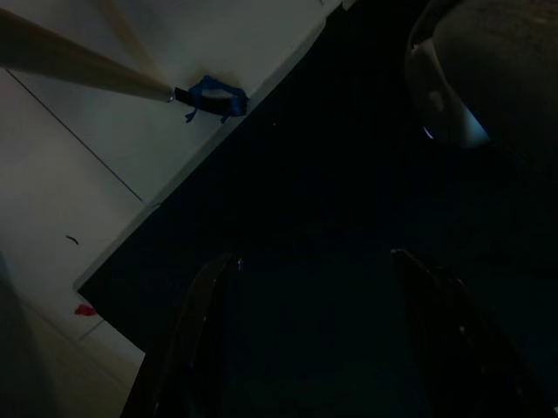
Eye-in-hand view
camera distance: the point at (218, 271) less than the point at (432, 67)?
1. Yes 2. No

1

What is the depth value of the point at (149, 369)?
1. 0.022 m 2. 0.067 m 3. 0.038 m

2

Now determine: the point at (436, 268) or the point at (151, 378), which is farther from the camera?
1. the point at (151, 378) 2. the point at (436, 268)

2

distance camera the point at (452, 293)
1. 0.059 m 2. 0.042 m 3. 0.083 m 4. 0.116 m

3

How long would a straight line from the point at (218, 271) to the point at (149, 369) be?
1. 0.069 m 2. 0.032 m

2

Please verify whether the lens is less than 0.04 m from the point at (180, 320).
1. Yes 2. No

2

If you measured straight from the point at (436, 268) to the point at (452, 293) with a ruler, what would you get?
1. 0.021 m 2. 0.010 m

2

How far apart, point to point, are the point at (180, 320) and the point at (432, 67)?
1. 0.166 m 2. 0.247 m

2

